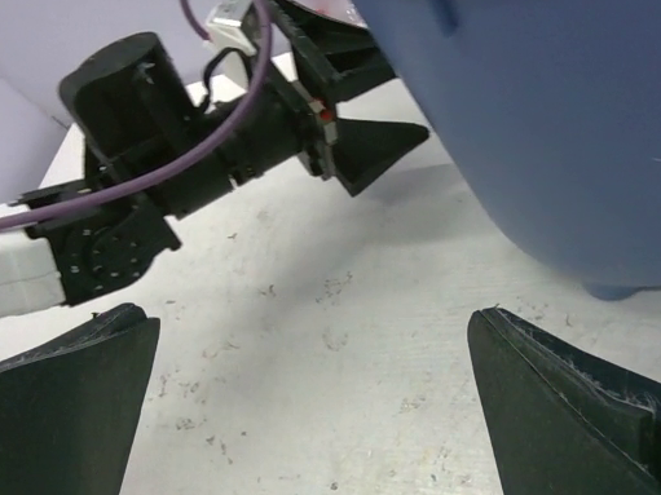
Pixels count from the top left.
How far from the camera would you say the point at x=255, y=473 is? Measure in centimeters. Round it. around 42 centimetres
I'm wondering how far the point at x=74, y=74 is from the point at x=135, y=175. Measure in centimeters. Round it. around 7 centimetres
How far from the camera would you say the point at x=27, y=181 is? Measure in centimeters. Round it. around 90 centimetres
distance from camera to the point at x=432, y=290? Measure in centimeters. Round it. around 43 centimetres
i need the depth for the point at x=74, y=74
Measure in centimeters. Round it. around 33 centimetres
